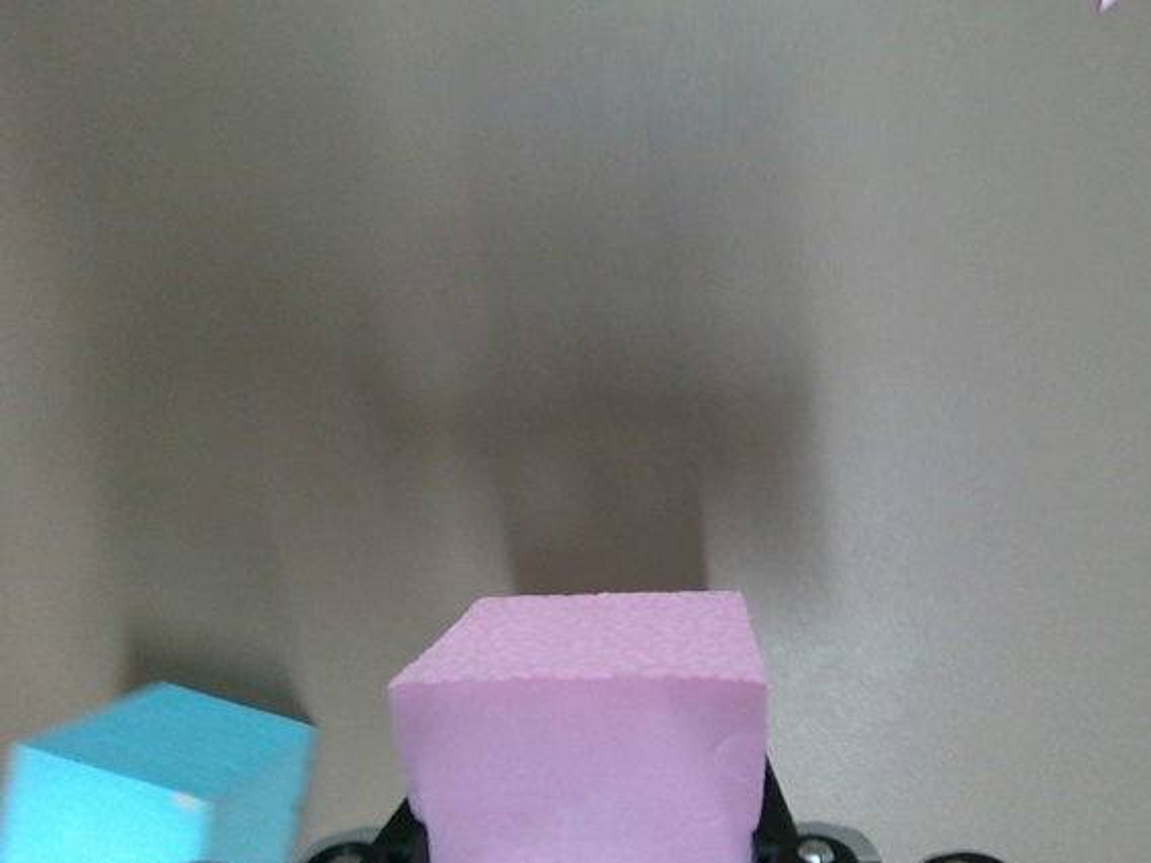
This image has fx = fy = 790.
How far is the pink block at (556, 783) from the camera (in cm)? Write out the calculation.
Real size ≈ 5.3 cm
Endpoints: (411, 783), (762, 783)
Size in the image = 762 - 411 = 351 px
Depth = focal length * real size / size in the image = 790 * 5.3 / 351 = 11.9 cm
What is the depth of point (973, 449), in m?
0.243
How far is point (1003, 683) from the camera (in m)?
0.246
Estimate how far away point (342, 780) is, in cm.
26.8
